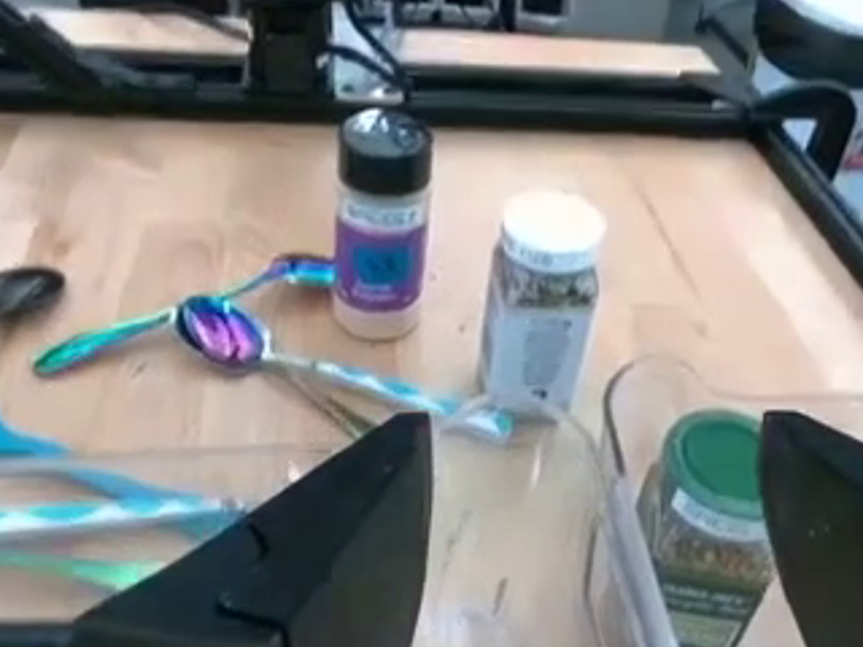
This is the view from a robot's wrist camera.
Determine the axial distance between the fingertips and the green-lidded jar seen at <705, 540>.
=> 5.1 in
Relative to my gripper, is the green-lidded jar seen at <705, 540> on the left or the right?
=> right
